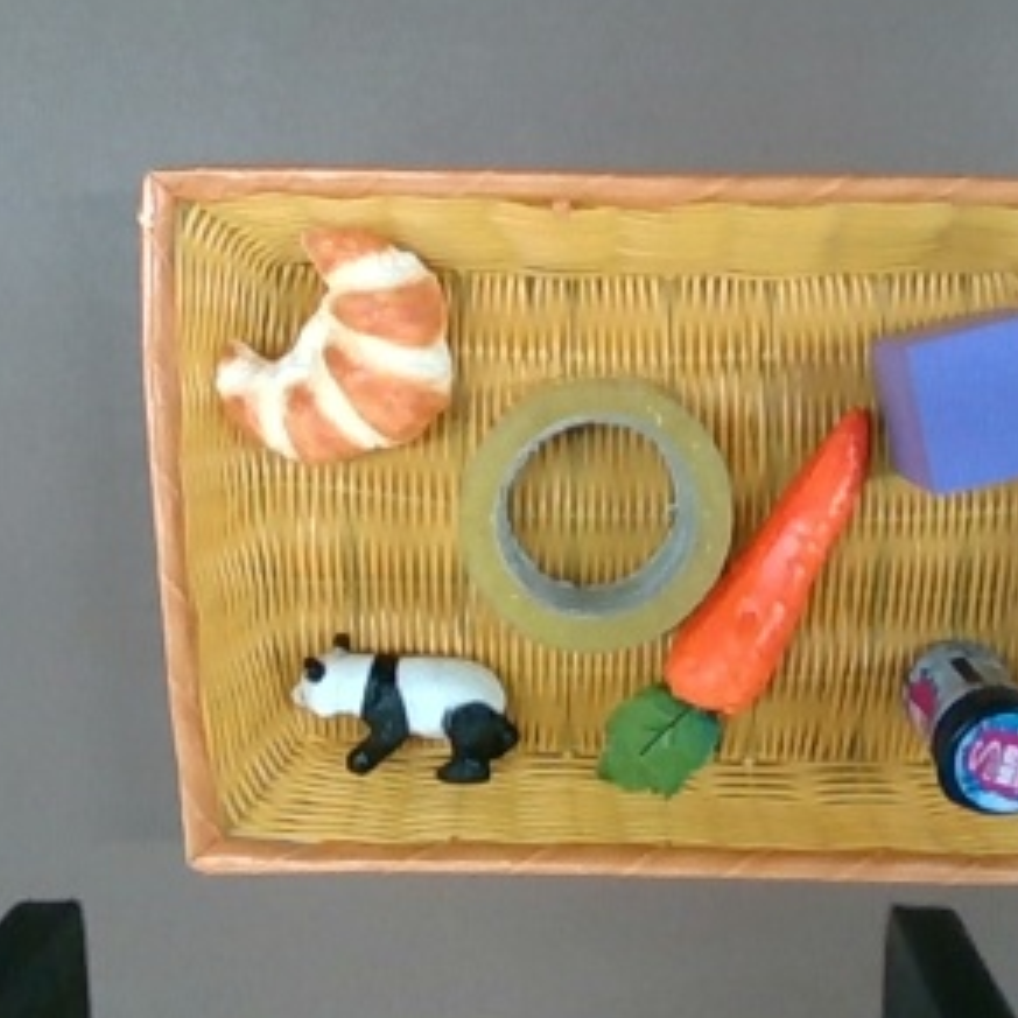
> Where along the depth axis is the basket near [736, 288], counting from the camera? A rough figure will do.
around 582 mm
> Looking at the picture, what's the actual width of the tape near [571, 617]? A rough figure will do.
around 109 mm
